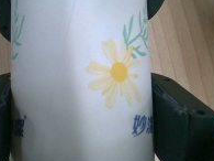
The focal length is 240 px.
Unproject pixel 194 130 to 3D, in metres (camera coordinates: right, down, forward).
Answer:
(0.024, 0.014, 0.074)

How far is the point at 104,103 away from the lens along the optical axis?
2.81 inches

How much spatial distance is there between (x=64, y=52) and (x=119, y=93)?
0.80 inches

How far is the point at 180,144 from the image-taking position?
0.08 metres

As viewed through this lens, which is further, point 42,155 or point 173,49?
point 173,49

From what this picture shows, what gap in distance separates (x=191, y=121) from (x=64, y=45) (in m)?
0.04

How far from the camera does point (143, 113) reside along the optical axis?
0.08 m

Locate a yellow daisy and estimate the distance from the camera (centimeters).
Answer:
(116, 76), 7.3 centimeters

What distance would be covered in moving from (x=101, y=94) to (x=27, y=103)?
0.02 meters

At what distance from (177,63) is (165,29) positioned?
0.03m

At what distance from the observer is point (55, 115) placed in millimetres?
69

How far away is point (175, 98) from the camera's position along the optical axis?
0.08m

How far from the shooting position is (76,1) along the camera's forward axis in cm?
6.9

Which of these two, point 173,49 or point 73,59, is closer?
point 73,59

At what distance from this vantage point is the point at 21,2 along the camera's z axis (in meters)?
0.07

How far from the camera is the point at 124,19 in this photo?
0.07m

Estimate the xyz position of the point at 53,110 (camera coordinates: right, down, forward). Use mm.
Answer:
(-16, 9, 69)
